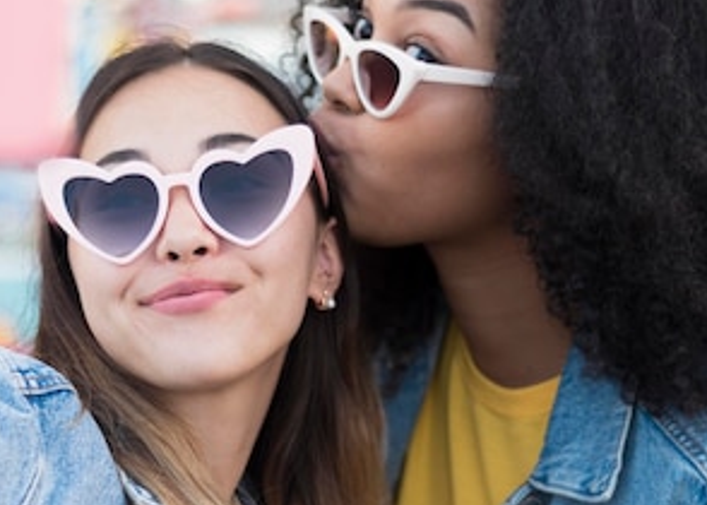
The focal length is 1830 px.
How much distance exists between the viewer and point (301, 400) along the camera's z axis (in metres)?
1.77

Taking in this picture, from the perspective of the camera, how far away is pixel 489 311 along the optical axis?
185cm

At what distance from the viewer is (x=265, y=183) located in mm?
1543

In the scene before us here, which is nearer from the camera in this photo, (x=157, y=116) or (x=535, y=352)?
(x=157, y=116)

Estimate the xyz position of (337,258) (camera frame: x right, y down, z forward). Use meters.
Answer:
(-0.02, 0.01, 1.76)

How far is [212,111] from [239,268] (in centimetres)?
15

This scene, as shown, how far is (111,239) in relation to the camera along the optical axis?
149 cm

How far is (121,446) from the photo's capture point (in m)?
1.48

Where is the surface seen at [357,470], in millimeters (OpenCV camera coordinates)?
(3, 210, 1766)

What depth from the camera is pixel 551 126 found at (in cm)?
165

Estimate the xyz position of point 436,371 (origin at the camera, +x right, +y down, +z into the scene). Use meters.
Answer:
(0.09, 0.13, 1.96)

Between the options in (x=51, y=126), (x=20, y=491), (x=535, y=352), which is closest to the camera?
(x=51, y=126)

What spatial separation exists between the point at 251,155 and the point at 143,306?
16cm

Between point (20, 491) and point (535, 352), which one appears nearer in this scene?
point (20, 491)

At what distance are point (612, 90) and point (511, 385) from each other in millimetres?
360

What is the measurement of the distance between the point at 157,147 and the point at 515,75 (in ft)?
1.13

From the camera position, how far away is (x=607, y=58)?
165 centimetres

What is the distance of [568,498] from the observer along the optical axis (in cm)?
169

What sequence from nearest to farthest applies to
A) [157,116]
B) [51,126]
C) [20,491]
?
1. [51,126]
2. [20,491]
3. [157,116]

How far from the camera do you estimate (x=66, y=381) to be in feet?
4.71

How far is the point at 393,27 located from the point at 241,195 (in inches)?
11.9

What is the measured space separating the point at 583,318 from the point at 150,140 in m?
0.44
